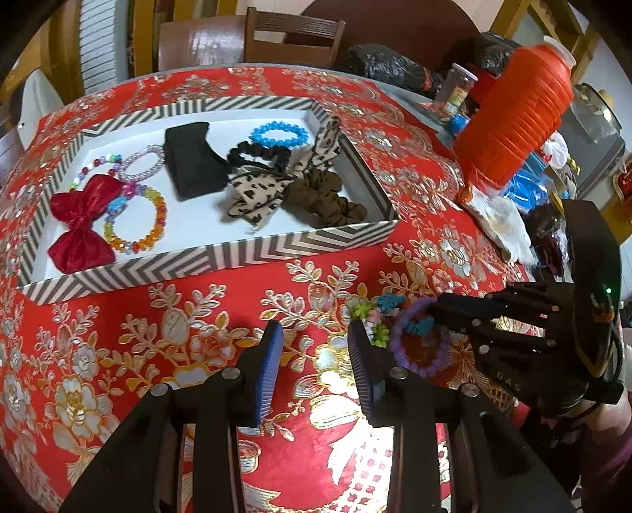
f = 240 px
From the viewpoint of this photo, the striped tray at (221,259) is 15.1 cm away.
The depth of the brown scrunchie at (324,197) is 19.2 cm.
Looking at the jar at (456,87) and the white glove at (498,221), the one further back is the jar.
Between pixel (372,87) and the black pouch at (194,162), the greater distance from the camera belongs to pixel (372,87).
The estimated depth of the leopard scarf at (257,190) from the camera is 16.6 cm.
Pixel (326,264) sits 19.4 cm from the camera.
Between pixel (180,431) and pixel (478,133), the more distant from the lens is pixel (478,133).
